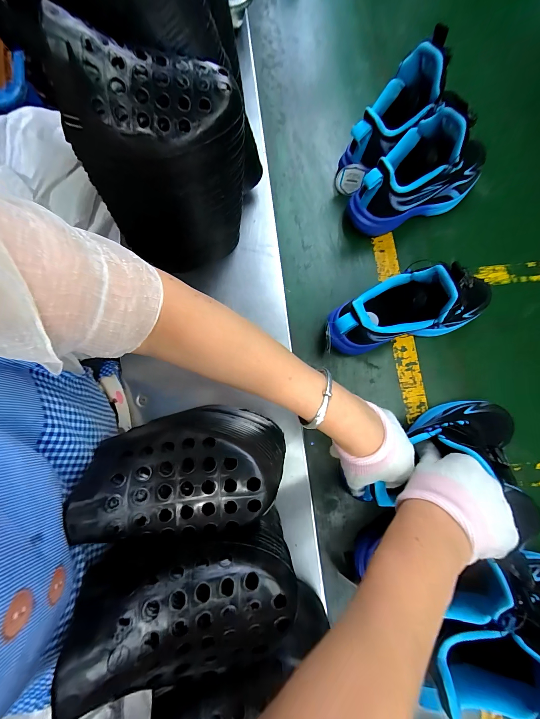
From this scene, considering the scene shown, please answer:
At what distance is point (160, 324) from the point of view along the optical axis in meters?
0.20

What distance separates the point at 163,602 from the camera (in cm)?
17.7

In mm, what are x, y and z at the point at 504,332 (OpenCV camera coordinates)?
(360, -41, 436)

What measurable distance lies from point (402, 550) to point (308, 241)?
1.344 ft

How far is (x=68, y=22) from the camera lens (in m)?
0.20

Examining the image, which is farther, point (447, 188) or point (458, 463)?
point (447, 188)

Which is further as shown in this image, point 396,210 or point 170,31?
point 396,210

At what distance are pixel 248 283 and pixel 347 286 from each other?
6.26 inches

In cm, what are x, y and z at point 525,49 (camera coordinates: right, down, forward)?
(39.4, -47.8, 43.8)

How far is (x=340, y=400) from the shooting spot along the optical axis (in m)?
0.25

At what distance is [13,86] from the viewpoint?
2.448 feet

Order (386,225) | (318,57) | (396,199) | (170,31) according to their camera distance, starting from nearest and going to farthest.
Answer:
(170,31) → (396,199) → (386,225) → (318,57)

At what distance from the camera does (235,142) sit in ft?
0.87

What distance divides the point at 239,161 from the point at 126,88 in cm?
10.7

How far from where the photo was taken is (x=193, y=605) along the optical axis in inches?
7.05

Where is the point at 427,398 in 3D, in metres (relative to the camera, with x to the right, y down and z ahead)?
(0.234, 0.057, 0.421)

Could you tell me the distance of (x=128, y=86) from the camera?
228mm

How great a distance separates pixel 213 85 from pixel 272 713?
0.44m

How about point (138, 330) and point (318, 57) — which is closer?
point (138, 330)

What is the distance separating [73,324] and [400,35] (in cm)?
77.6

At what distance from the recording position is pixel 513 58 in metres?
0.44

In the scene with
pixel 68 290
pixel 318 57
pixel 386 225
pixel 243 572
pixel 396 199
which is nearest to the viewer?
pixel 68 290

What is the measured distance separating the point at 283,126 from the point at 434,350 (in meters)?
0.46
